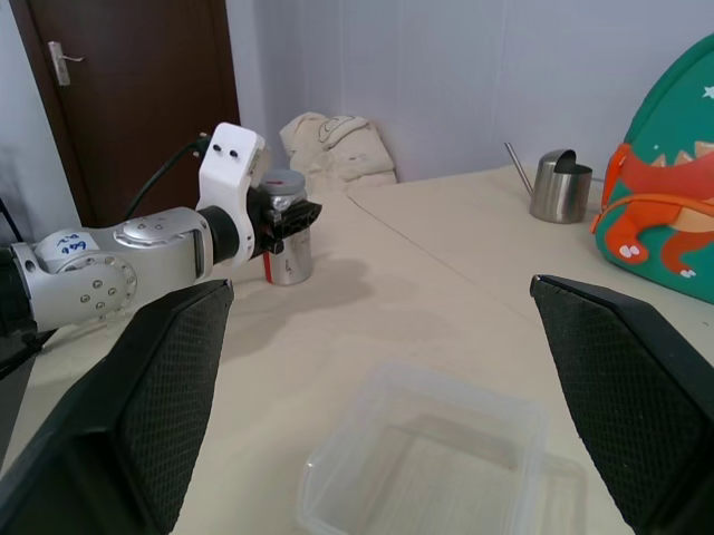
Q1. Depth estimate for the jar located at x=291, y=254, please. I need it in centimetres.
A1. roughly 45.7 centimetres

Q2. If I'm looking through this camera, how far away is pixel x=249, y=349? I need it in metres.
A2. roughly 0.385 metres

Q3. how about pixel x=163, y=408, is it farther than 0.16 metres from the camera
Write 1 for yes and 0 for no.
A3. 0

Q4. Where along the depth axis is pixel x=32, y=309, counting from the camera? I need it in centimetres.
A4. roughly 26.5 centimetres

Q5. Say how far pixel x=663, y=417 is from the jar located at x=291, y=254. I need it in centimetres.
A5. roughly 41.0 centimetres

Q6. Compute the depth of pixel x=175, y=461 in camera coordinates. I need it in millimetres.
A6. roughly 69 millimetres

